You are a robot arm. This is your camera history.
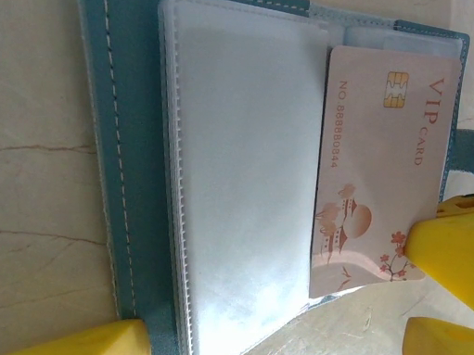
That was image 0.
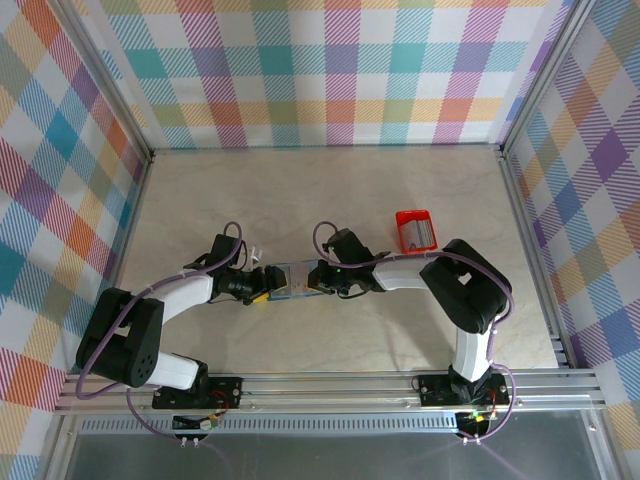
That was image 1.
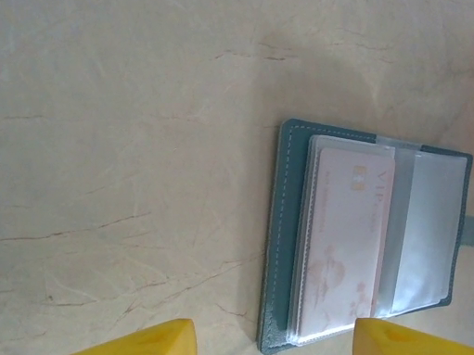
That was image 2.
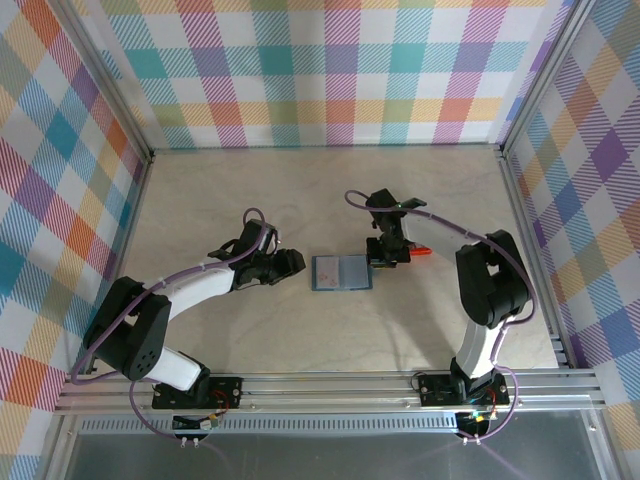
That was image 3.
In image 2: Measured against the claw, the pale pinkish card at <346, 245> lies right.
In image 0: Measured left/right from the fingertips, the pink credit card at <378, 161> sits 1.4 inches right.
